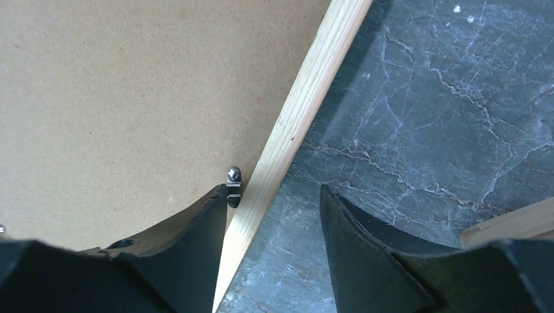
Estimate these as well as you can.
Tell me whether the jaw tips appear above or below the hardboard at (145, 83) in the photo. below
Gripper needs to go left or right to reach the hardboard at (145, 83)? left
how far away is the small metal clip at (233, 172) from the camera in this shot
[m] 0.158 metres
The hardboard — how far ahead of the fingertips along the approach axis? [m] 0.048 metres
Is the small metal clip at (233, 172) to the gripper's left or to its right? left
